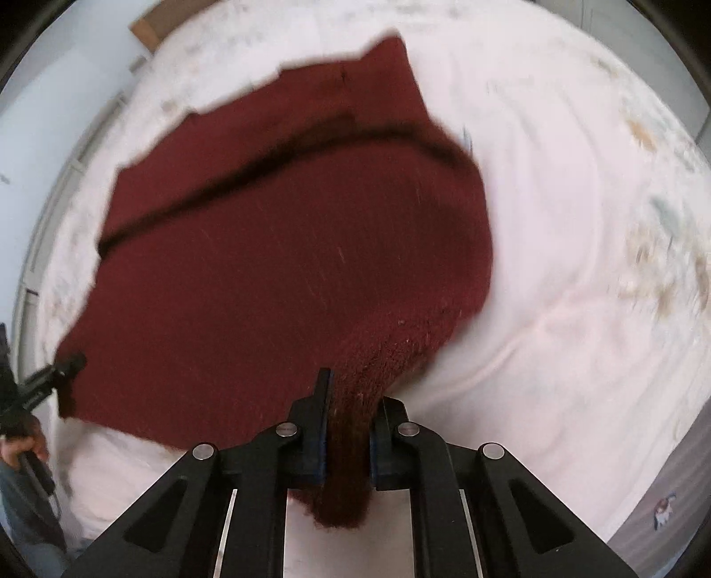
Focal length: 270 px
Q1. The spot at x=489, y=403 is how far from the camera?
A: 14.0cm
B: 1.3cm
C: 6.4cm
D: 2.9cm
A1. A: 14.0cm

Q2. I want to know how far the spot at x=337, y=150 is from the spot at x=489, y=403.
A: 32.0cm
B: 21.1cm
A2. B: 21.1cm

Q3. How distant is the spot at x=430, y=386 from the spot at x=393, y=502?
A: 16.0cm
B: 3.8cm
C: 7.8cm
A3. C: 7.8cm

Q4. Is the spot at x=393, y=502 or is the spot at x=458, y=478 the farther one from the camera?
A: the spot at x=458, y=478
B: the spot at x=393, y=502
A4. B: the spot at x=393, y=502

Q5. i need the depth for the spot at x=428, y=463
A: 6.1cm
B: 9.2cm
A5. A: 6.1cm

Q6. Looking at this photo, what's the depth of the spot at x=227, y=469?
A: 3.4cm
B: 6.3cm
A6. B: 6.3cm

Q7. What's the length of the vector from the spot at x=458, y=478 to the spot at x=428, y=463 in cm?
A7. 1.4cm

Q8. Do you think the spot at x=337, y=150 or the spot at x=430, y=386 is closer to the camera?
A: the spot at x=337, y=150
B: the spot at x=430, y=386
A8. B: the spot at x=430, y=386

